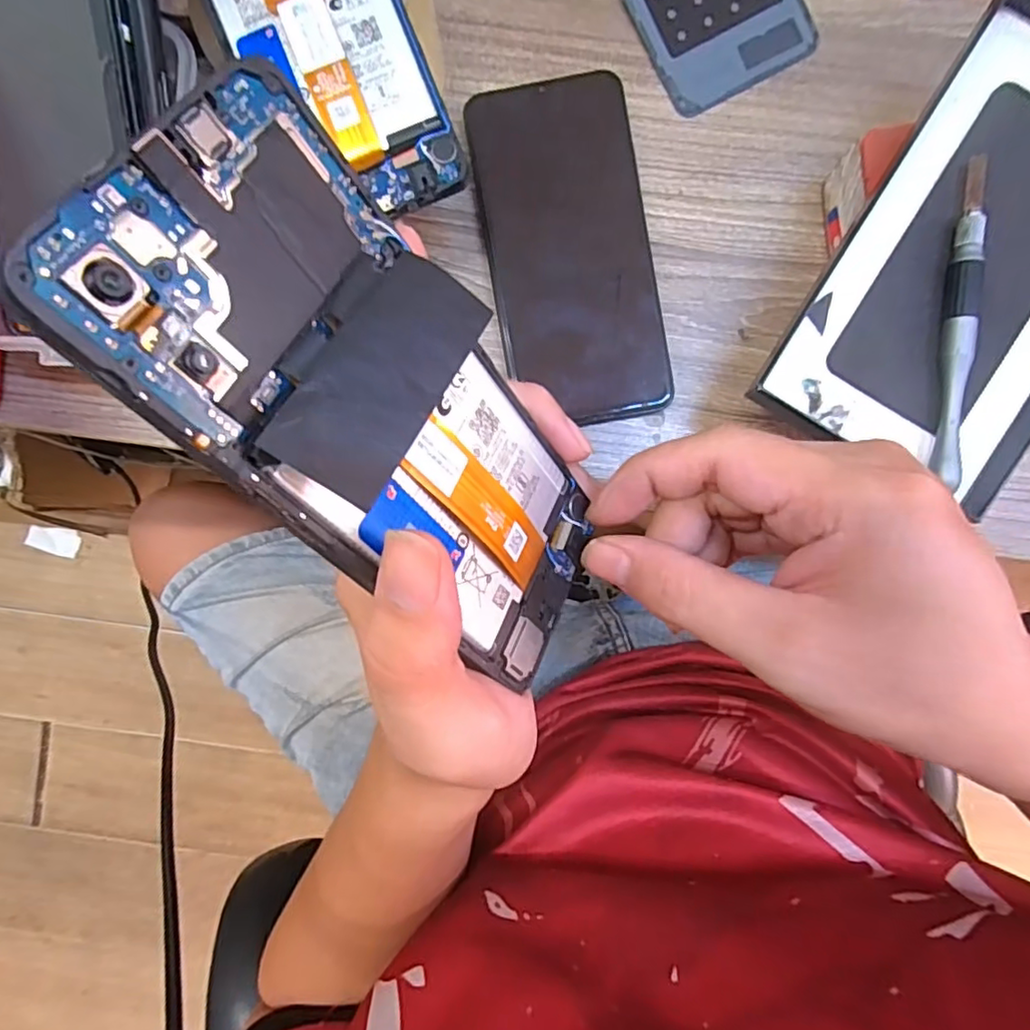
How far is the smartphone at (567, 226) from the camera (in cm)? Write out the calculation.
Edge pixels: (539, 83), (596, 424)
Real size parallel to the image plane ≈ 16.5 cm
Size in the image = √((596 − 539)² + (424 − 83)²) = 346 px
Focal length ≈ 610 px
Distance = focal length × real size / size in the image = 610 × 16.5 / 346 = 29.1 cm
